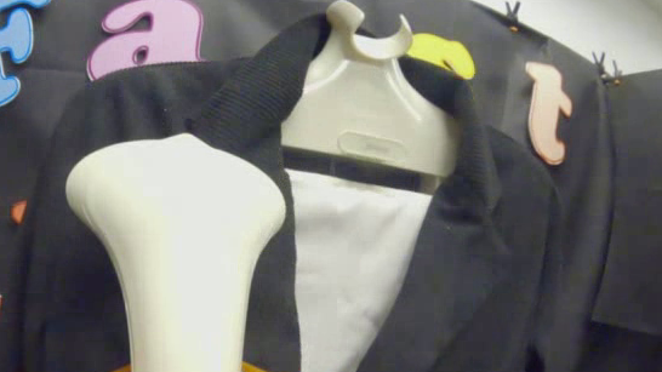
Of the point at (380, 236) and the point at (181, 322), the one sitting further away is the point at (380, 236).
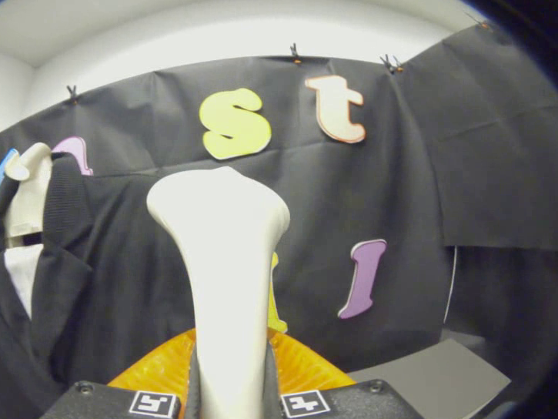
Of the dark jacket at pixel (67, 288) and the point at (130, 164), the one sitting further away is the point at (130, 164).
